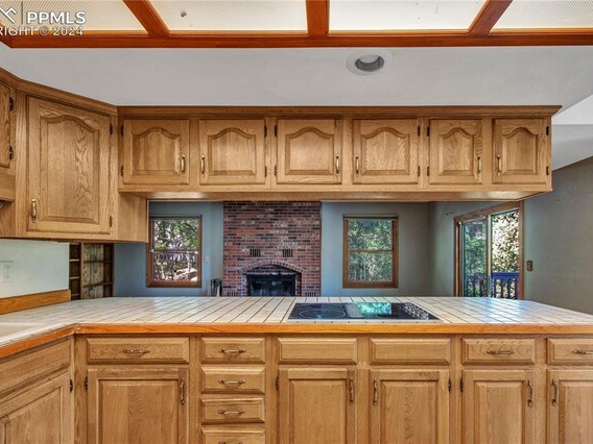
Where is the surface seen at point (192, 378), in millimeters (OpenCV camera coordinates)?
(-501, 757, 1755)

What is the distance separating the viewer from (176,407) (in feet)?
5.73

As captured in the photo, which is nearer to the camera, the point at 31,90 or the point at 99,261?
the point at 31,90

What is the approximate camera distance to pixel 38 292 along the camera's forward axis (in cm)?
219

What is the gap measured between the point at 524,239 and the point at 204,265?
4.79 meters

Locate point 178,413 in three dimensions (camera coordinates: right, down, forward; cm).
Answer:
(-57, 92, 174)

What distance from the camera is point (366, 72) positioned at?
1685 millimetres

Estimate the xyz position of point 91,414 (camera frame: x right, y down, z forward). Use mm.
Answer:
(-981, 921, 1730)

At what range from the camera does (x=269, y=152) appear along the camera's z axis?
2.09m

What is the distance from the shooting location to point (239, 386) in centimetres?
174

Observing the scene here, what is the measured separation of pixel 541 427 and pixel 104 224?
8.13ft

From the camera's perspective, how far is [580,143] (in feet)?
8.49

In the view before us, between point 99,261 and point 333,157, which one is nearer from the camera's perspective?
point 333,157

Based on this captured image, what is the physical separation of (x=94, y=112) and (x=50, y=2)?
0.80 m

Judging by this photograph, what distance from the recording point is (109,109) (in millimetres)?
2061

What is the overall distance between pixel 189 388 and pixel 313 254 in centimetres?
455

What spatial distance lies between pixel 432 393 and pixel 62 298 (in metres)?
2.28

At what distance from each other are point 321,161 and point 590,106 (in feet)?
5.51

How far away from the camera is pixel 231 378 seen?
68.8 inches

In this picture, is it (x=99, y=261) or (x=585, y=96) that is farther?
(x=99, y=261)

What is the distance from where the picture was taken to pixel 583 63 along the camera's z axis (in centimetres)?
163

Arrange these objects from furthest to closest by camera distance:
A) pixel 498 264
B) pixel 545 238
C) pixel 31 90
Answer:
pixel 498 264 → pixel 545 238 → pixel 31 90

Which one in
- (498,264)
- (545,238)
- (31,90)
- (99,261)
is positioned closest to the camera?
(31,90)
